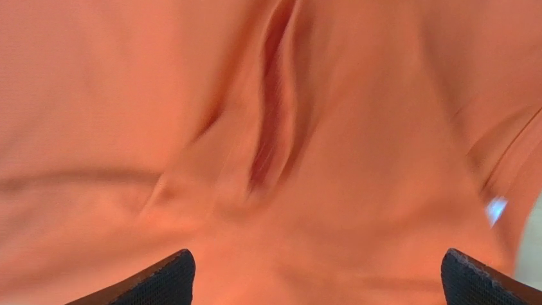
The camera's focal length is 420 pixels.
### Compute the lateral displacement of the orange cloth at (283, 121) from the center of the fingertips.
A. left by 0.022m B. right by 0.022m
A

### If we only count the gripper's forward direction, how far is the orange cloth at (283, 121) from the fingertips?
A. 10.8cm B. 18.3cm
A

